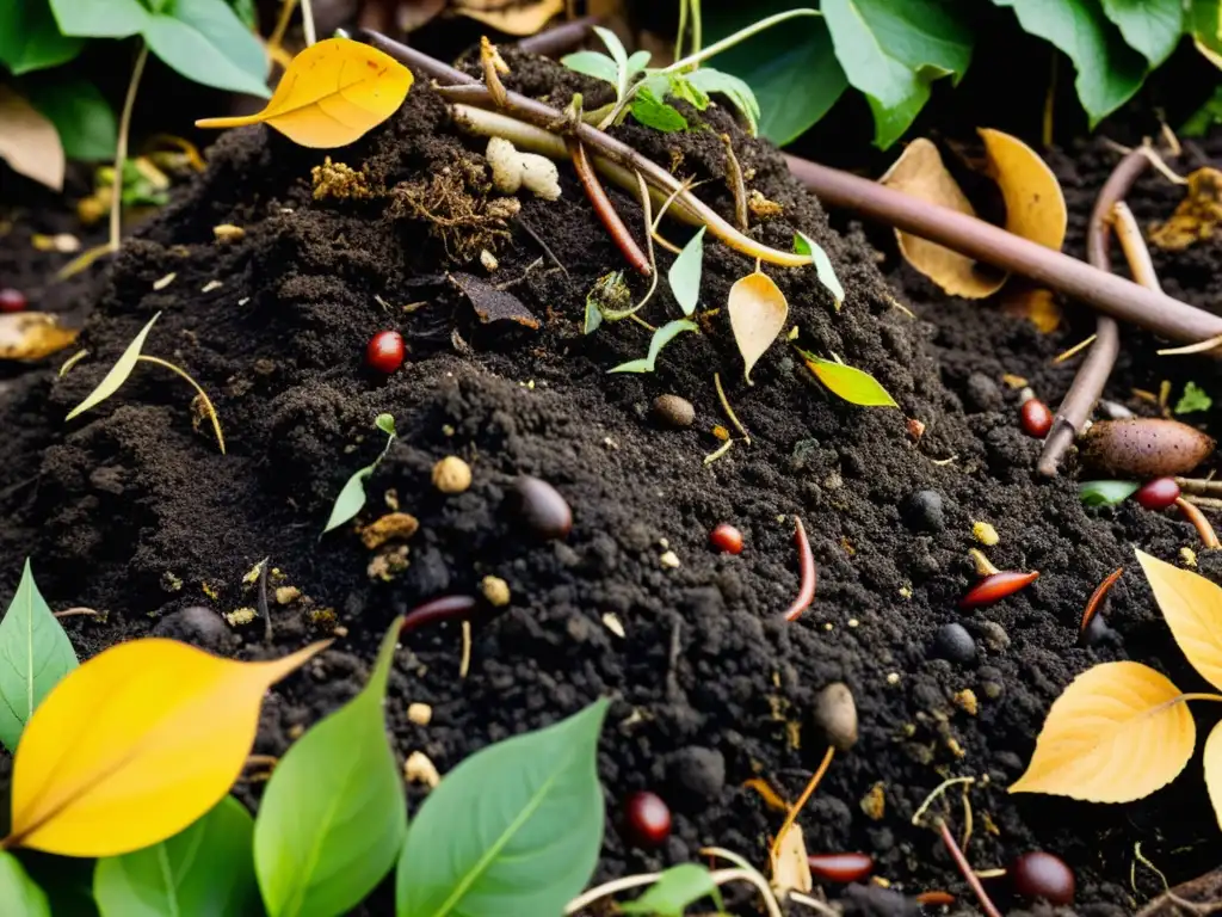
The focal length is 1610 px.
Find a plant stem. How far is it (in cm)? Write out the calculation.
Pixel: (122, 149)
Opposite edges: (110, 250), (142, 39)
Size in the image = √((142 − 110)² + (250 − 39)²) = 213 px
Physical size ≈ 7.3 cm
Depth = focal length × physical size / size in the image = 1610 × 7.3 / 213 = 55.2 cm
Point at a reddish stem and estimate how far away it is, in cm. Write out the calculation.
Pixel: (606, 208)
Opposite edges: (568, 140), (647, 276)
Size in the image = √((647 − 568)² + (276 − 140)²) = 157 px
Physical size ≈ 4.0 cm
Depth = focal length × physical size / size in the image = 1610 × 4.0 / 157 = 41.0 cm
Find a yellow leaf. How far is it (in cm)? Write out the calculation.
Pixel: (136, 745)
Opposite edges: (6, 841), (328, 642)
Size in the image = √((328 − 6)² + (841 − 642)²) = 379 px
Physical size ≈ 7.7 cm
Depth = focal length × physical size / size in the image = 1610 × 7.7 / 379 = 32.7 cm
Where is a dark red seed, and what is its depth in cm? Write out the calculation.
Pixel: (998, 588)
Opposite edges: (960, 603), (1038, 571)
Size in the image = √((1038 − 960)² + (603 − 571)²) = 84 px
Physical size ≈ 2.1 cm
Depth = focal length × physical size / size in the image = 1610 × 2.1 / 84 = 40.2 cm
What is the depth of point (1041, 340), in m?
0.479
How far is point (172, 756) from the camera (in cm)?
32.6
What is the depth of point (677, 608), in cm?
35.5
